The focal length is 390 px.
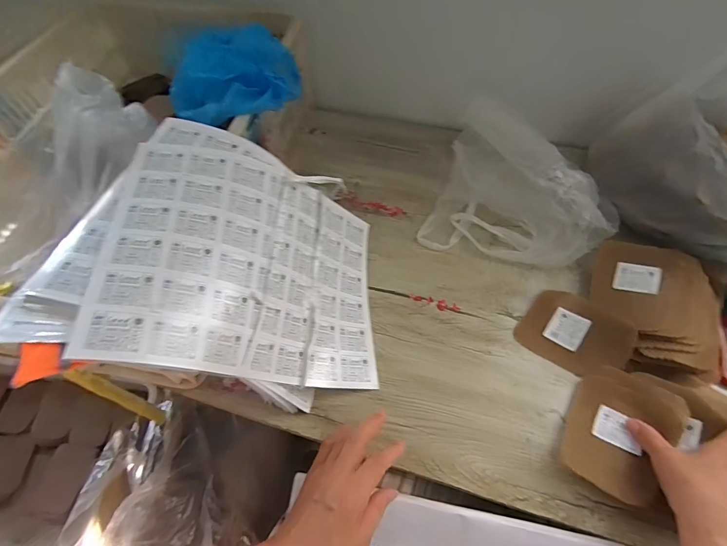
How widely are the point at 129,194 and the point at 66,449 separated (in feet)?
2.666

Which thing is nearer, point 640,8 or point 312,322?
point 312,322

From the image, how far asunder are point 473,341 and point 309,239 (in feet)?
0.838

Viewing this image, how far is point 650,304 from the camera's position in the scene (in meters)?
0.485

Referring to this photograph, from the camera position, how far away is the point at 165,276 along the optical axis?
36.0cm

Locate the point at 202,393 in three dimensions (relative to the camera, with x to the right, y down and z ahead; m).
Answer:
(-0.208, 0.156, 0.504)

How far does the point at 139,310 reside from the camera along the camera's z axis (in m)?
0.338

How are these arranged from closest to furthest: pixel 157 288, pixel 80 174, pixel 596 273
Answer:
1. pixel 157 288
2. pixel 80 174
3. pixel 596 273

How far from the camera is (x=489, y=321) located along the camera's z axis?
531 mm

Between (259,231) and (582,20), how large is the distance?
705 mm

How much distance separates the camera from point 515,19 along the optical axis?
75.4cm

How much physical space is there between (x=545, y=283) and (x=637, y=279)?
0.109 meters

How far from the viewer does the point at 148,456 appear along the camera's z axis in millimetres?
706

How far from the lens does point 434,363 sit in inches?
19.84

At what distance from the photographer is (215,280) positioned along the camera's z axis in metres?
0.385

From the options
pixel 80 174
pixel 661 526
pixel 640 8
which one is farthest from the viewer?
pixel 640 8

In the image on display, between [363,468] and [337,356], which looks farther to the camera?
[337,356]

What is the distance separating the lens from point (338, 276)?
0.536 m

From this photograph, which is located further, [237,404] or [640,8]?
[640,8]

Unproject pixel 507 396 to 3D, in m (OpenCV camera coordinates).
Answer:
(0.176, 0.150, 0.474)

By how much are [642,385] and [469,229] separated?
1.004ft

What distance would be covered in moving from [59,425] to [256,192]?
0.969 meters

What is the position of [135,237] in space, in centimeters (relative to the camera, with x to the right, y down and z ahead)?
(-21.6, -3.4, 36.9)
